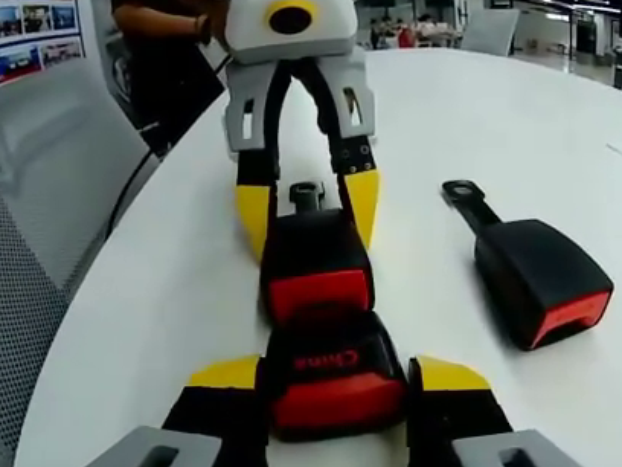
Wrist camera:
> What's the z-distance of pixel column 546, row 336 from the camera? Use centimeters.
around 11 cm
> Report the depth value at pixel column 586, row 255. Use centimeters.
around 12 cm
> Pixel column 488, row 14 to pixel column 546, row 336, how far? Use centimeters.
around 182 cm
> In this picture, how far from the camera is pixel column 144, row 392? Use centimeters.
around 13 cm
